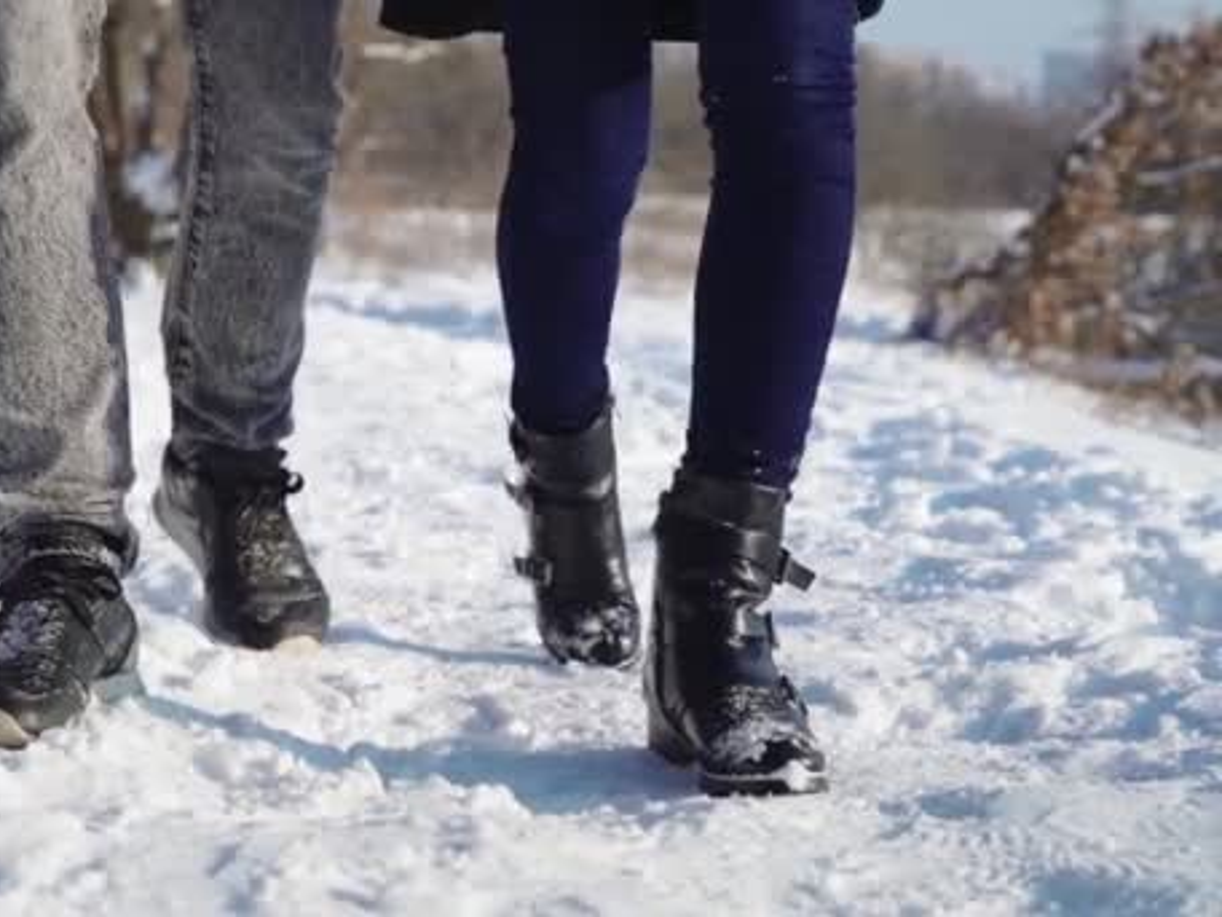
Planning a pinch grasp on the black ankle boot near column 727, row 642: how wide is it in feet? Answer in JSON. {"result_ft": 0.3}
